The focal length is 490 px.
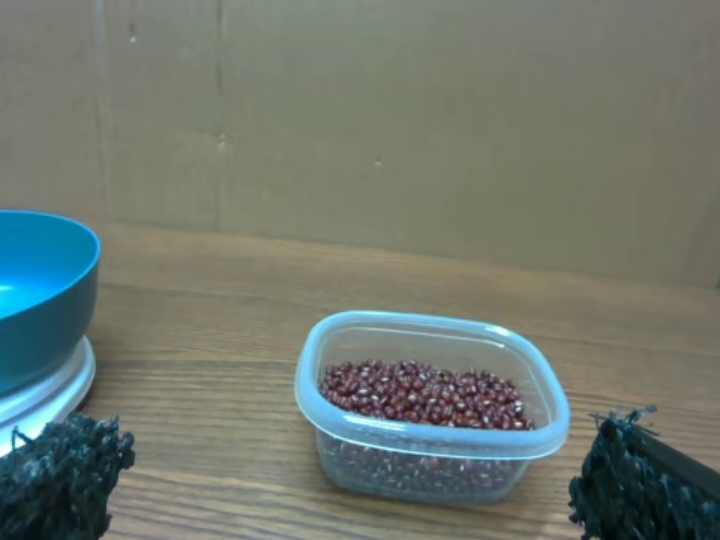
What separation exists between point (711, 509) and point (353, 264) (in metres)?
0.52

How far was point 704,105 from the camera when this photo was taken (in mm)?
547

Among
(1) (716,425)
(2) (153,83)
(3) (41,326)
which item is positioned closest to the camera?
(3) (41,326)

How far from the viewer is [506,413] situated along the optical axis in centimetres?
30.5

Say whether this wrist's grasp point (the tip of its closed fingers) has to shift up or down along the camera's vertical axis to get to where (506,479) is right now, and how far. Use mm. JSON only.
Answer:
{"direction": "down", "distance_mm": 82}

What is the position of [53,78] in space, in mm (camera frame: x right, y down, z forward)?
(-359, -224, 561)

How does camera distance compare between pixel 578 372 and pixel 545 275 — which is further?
pixel 545 275

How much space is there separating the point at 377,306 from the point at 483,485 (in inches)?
9.68

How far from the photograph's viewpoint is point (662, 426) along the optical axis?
14.76 inches

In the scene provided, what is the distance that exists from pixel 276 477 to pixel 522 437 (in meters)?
0.15

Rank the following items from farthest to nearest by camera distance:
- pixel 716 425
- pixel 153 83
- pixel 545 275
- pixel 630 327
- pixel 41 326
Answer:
pixel 545 275, pixel 153 83, pixel 630 327, pixel 716 425, pixel 41 326

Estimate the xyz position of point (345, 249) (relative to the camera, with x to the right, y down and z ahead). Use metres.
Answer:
(-0.018, -0.026, 0.617)

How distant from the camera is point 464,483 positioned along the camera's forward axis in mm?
271

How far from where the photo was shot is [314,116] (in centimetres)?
57.0

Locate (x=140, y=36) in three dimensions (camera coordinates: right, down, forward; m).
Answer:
(-0.247, -0.262, 0.540)

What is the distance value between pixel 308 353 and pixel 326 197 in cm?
34.7

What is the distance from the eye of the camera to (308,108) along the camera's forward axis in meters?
0.57

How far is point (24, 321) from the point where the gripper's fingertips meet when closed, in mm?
245

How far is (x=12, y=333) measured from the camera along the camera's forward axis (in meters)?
0.26

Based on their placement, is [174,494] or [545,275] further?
[545,275]

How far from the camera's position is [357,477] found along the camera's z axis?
281mm

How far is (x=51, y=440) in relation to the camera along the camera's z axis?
0.08 metres

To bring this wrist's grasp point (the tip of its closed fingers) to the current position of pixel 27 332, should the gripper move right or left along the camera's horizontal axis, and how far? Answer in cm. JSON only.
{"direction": "left", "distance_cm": 18.2}

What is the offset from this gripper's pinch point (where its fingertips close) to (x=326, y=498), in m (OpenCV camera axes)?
(-0.019, 0.101, 0.194)

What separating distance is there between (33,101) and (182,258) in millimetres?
267

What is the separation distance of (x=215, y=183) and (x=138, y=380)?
1.018 ft

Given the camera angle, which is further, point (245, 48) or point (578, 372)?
point (245, 48)
